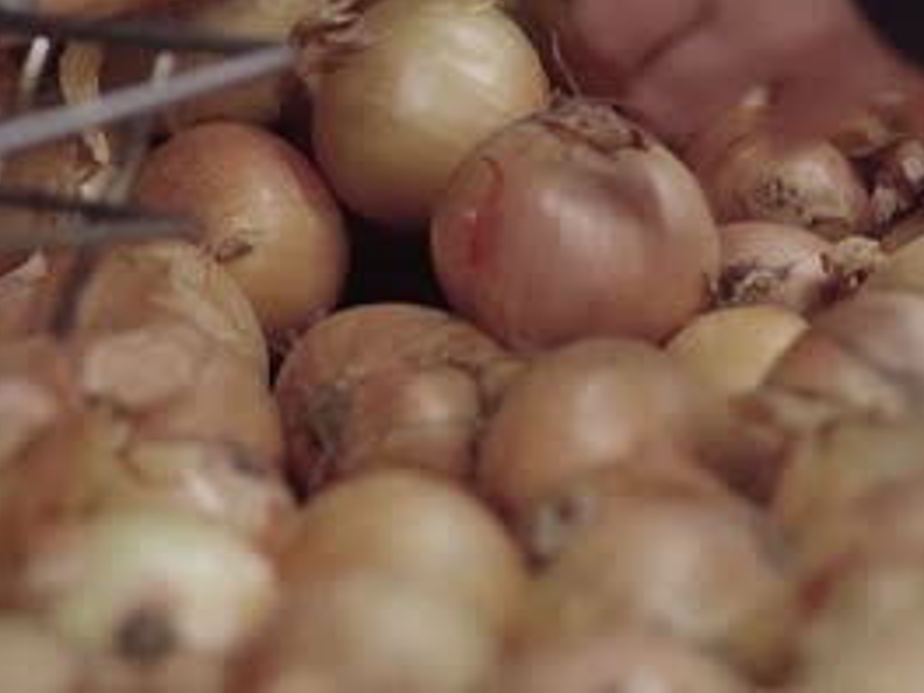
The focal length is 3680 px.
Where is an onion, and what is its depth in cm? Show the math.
Pixel: (575, 232)
Edges: (435, 225), (715, 239)
Size in pixels = √((715 − 435)² + (239 − 225)²) = 280 px
Physical size ≈ 7.0 cm
Depth = focal length × physical size ÷ size in pixels = 3680 × 7.0 ÷ 280 = 92.0 cm
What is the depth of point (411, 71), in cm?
101.1
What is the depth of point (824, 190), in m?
1.035
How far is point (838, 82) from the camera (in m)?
0.779
